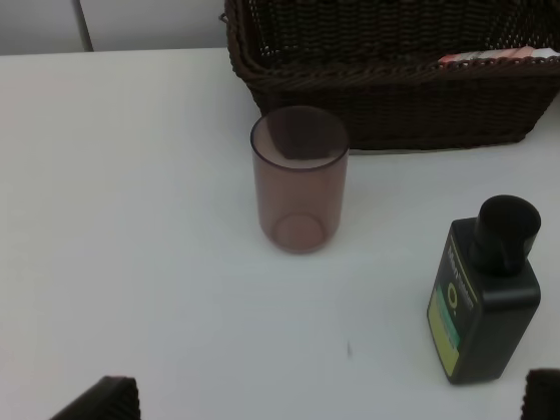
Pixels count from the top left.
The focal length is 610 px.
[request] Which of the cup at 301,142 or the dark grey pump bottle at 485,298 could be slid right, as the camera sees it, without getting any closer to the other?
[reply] the dark grey pump bottle
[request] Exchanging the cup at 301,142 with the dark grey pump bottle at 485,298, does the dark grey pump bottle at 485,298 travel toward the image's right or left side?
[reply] left
